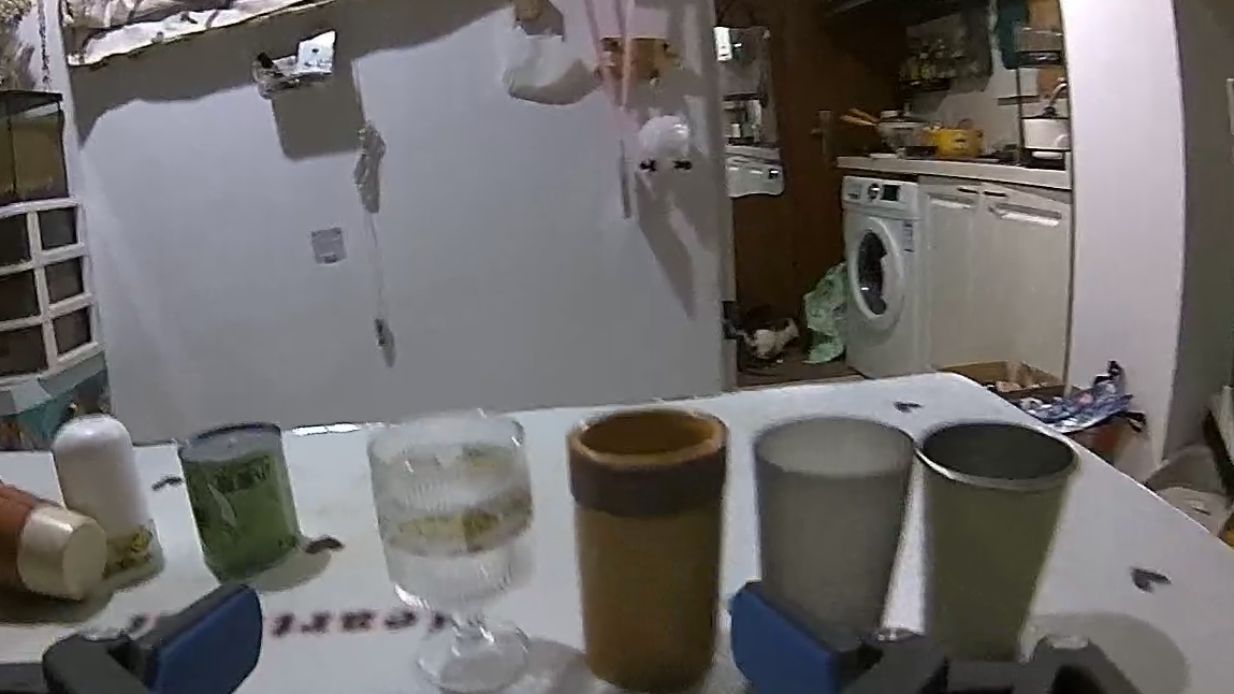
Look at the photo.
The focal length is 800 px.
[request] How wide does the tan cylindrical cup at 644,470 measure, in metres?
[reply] 0.06 m.
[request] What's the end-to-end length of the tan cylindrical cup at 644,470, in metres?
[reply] 0.13 m.
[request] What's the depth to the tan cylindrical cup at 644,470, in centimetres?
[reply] 31 cm.
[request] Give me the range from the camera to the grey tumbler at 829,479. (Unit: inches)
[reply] 12 in.
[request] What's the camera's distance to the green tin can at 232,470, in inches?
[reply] 18 in.
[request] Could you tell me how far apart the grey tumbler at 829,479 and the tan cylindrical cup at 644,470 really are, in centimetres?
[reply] 7 cm.
